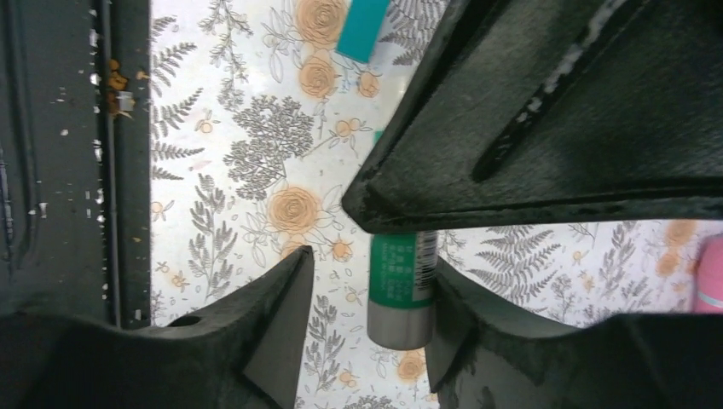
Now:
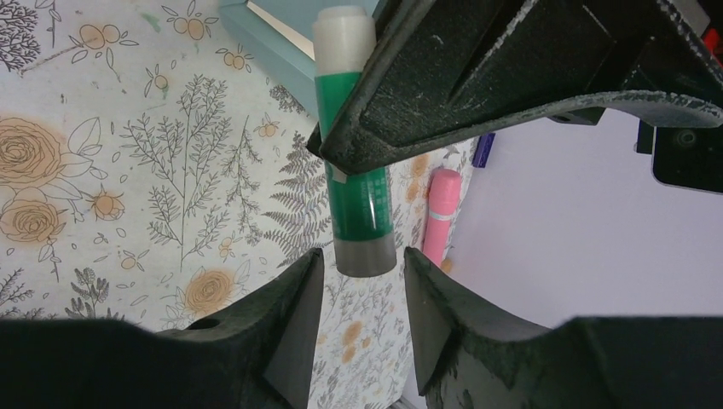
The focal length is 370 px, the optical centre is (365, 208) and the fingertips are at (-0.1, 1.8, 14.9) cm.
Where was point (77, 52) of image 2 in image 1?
[333, 140]
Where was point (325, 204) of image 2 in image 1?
[537, 268]
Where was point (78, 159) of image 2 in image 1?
[326, 215]
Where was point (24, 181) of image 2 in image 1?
[295, 229]
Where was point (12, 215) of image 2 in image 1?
[286, 251]
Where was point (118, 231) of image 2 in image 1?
[346, 271]
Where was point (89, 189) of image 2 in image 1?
[331, 237]
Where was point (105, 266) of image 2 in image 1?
[335, 296]
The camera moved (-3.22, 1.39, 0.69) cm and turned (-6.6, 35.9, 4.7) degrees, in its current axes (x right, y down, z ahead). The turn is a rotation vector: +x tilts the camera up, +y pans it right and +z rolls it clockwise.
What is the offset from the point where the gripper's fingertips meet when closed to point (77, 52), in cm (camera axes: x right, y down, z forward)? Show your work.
Same point in image 1: (333, 140)
Lens distortion: too large to triangulate
Estimated depth: about 20.6 cm
Right of the camera: about -16.3 cm
Down from the camera: about -8.8 cm
From the fingertips = (right, down, depth) - fingertips = (-16.3, -8.8, 20.6) - (-0.1, 1.8, 14.9) = (-16.2, -10.6, 5.7) cm
Between the fingers? no
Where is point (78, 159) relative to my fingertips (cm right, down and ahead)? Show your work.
Same point in image 1: (326, 215)
Lens distortion: too large to triangulate
Estimated depth: about 22.4 cm
Right of the camera: about -17.6 cm
Down from the camera: about -3.0 cm
From the fingertips = (right, down, depth) - fingertips = (-17.6, -3.0, 22.4) - (-0.1, 1.8, 14.9) = (-17.5, -4.8, 7.5) cm
Between the fingers? no
